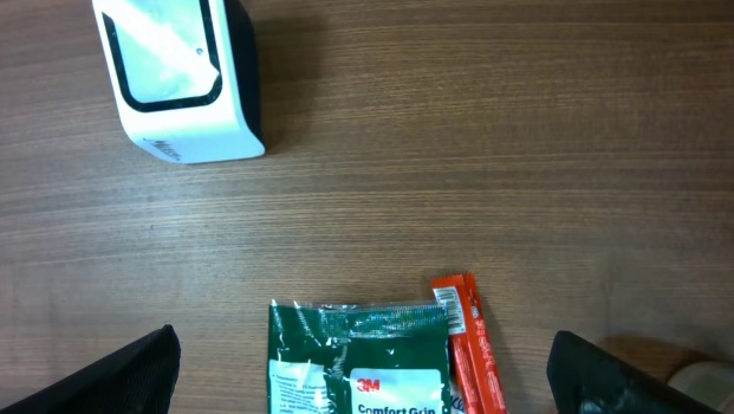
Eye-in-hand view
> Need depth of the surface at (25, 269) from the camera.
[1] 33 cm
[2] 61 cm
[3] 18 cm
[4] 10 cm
1
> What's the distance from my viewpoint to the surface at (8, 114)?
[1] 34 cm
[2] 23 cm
1
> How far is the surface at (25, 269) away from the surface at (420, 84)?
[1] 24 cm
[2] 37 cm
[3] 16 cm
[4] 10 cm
2
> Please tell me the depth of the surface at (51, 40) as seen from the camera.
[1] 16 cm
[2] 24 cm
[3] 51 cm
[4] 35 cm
4
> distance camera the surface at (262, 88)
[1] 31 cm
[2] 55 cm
1
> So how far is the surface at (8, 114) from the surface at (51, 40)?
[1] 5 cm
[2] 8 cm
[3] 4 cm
2
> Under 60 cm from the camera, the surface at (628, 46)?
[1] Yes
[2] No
1
